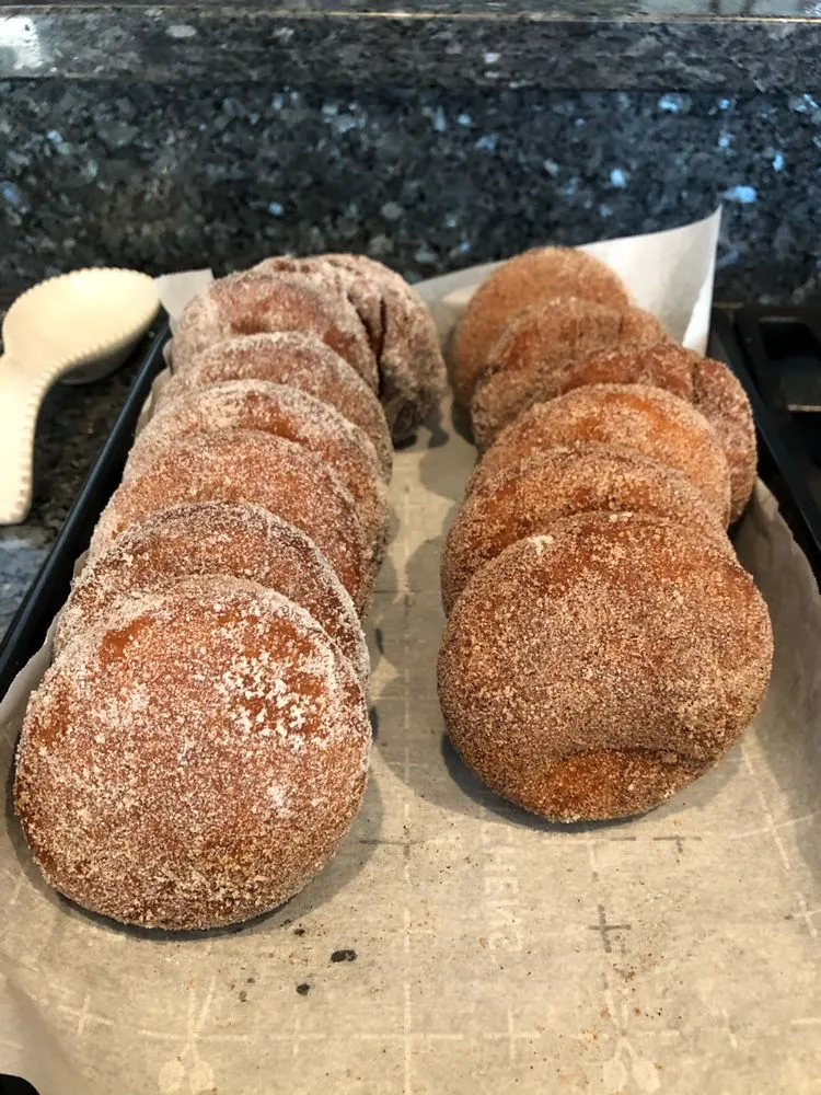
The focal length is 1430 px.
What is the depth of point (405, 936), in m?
0.39
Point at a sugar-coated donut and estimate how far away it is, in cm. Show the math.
Position in the image: (192, 758)
Opposite edges: (50, 883), (326, 636)
Apparent span = sqrt((326 - 50)^2 + (883 - 636)^2) = 370 px
Real span ≈ 9.5 cm
Distance from the camera = focal length * real span / apparent span = 1430 * 9.5 / 370 = 36.7 cm
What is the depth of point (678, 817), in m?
0.42
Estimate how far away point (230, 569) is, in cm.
39.6
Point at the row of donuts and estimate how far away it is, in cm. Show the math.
Position in the image: (228, 606)
Opposite edges: (135, 923), (337, 255)
Apparent span = sqrt((337 - 135)^2 + (923 - 255)^2) = 698 px
Real span ≈ 18.6 cm
Distance from the camera = focal length * real span / apparent span = 1430 * 18.6 / 698 = 38.1 cm
